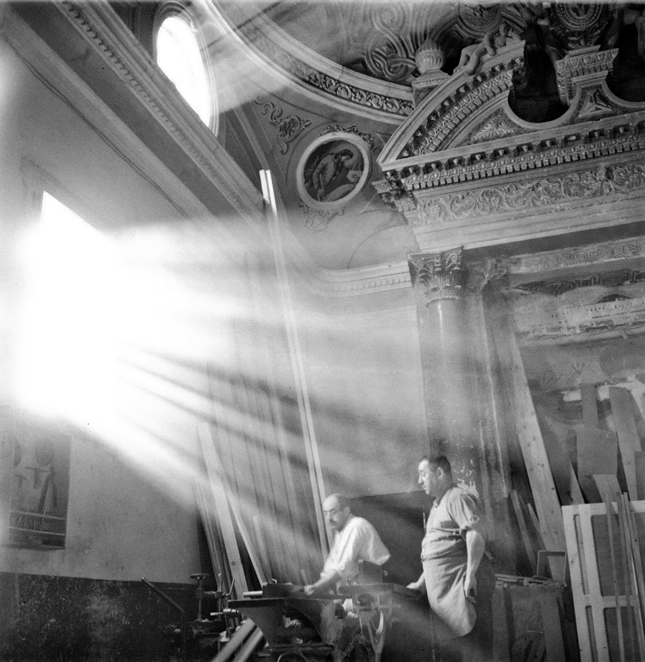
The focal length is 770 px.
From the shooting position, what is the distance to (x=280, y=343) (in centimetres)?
824

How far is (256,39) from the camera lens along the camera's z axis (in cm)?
907

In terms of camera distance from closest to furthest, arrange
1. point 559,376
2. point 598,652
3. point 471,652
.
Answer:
1. point 471,652
2. point 598,652
3. point 559,376

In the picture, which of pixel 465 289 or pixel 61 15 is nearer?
pixel 61 15

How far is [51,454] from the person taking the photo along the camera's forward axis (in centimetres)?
472

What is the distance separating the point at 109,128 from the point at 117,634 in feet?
12.6

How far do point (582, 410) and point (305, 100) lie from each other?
4.98 m

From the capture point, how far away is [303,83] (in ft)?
31.1

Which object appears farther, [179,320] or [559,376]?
[559,376]

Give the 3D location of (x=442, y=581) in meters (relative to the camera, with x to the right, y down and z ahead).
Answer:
(0.80, 1.66, 5.09)

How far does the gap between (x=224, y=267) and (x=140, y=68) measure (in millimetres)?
2412

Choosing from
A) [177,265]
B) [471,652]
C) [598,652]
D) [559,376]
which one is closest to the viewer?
[471,652]

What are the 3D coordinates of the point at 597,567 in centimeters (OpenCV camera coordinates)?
(220, 189, 612)

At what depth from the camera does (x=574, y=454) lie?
8070mm

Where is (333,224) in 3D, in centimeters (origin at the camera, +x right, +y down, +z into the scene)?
(14, -135, 973)

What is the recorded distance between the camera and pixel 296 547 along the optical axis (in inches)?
276

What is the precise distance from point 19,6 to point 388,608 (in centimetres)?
448

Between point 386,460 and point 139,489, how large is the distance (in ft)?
12.5

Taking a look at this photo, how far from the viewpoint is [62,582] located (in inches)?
181

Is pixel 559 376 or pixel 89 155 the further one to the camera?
pixel 559 376

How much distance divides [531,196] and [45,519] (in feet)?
19.7

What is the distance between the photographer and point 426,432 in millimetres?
8250

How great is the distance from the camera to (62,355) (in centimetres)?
514
